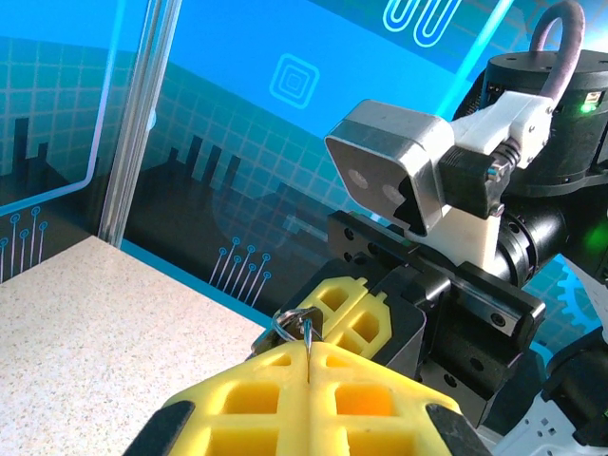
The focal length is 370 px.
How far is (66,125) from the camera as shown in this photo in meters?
0.586

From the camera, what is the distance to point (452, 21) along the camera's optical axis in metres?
0.550

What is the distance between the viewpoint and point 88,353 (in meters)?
0.579

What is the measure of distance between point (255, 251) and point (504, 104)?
0.693 m

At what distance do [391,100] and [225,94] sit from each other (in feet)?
0.977

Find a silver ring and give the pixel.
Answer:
(302, 321)

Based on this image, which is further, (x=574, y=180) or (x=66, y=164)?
(x=66, y=164)

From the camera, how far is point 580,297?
67.5cm

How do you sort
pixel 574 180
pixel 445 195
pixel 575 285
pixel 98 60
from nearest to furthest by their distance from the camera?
pixel 445 195
pixel 574 180
pixel 98 60
pixel 575 285

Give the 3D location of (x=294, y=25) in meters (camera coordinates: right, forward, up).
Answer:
(-0.015, 0.603, 0.332)

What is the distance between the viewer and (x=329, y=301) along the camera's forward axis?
16.2cm

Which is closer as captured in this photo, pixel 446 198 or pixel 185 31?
pixel 446 198

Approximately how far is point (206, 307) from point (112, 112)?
0.418 meters

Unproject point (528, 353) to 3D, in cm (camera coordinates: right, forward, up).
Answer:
(44.6, 72.6, -25.1)

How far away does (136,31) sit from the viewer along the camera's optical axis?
62.1cm

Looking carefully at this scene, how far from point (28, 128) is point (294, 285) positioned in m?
0.536

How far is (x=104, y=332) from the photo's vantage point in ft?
2.041

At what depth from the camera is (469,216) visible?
145mm
